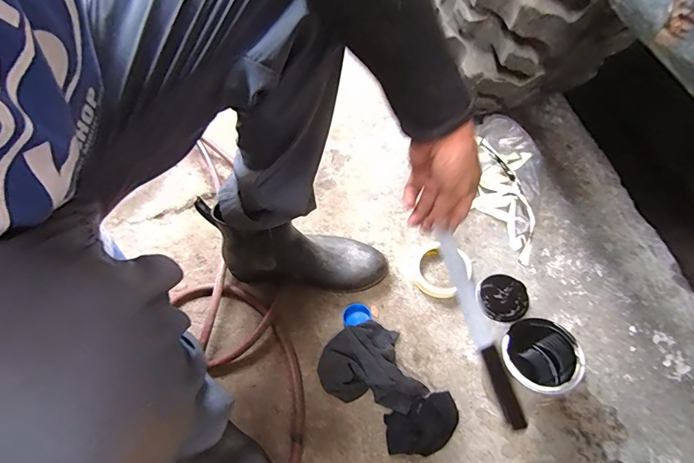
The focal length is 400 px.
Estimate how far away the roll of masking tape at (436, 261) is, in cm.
68.7
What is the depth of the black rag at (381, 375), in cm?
58.1
